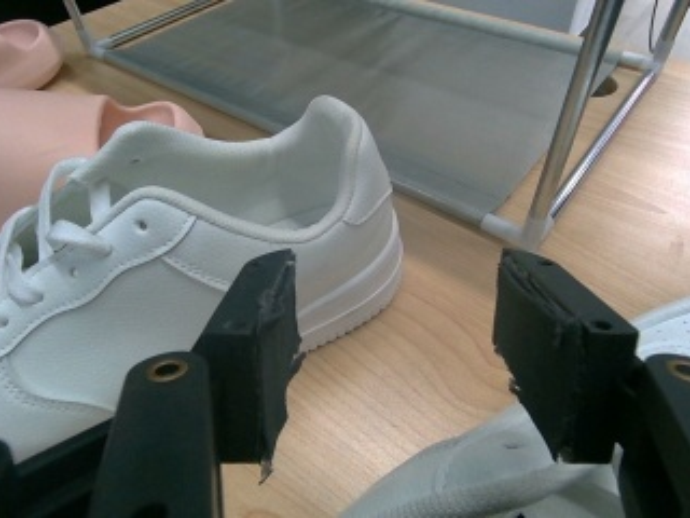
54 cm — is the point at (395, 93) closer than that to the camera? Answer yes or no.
yes
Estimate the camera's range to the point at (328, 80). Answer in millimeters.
417 mm
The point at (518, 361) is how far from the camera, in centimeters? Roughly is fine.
9 cm
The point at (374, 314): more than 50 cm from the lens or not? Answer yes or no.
no
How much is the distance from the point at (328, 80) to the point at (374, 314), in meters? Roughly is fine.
0.26 m
